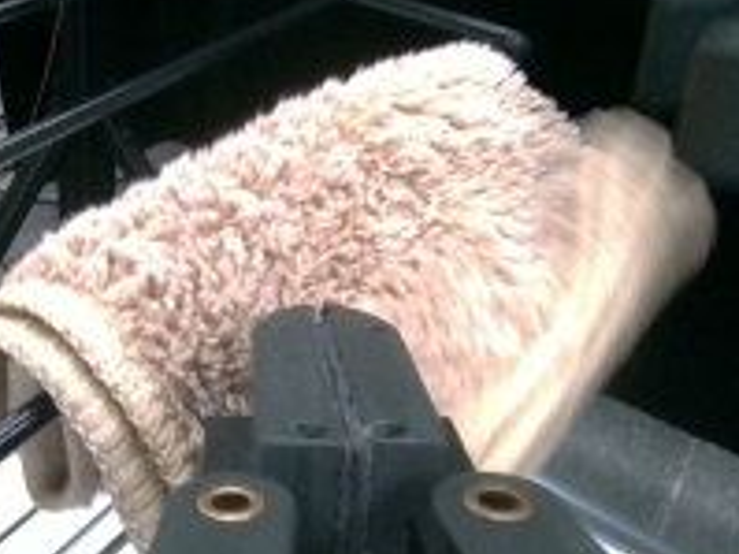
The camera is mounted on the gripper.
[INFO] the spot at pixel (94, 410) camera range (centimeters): 10.6
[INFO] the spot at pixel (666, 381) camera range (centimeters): 130.9
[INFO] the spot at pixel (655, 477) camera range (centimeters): 130.6
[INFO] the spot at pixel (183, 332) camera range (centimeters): 12.0
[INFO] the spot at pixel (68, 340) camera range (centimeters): 10.8
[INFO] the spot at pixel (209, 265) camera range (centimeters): 12.8
